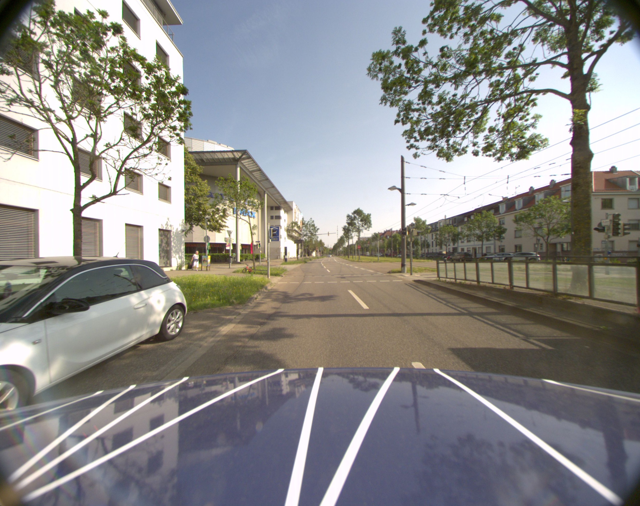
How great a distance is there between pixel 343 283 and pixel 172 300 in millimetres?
9360

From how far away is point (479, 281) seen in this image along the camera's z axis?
773 centimetres

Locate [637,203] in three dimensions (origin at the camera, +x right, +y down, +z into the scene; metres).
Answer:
(45.17, -7.40, 32.09)

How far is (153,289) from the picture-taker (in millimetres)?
3788

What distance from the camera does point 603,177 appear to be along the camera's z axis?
1380 inches

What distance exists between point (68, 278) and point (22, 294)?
0.40m

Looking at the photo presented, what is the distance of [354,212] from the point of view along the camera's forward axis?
42544 millimetres

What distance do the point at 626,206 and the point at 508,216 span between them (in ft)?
51.8

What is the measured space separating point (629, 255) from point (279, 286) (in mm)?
50408

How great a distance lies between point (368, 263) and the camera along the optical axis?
3295 cm

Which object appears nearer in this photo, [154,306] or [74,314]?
[74,314]

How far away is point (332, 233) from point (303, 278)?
104 feet

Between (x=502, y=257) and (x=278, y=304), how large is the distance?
129 feet

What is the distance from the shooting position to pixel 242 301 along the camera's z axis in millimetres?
7371

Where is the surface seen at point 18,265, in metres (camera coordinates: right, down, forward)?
(-12.45, 0.40, 9.23)

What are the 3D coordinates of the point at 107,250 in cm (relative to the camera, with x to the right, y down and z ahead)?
(-1210, -27, 1271)

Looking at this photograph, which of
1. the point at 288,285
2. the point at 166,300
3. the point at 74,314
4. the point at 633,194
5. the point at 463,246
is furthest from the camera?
the point at 463,246

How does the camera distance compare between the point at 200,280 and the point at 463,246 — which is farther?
the point at 463,246

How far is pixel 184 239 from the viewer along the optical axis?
63.8 feet

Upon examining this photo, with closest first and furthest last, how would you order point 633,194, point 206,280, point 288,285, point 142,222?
point 206,280 < point 288,285 < point 142,222 < point 633,194

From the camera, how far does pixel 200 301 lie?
23.0ft

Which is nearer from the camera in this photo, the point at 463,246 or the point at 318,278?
the point at 318,278

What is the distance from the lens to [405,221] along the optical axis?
633 inches
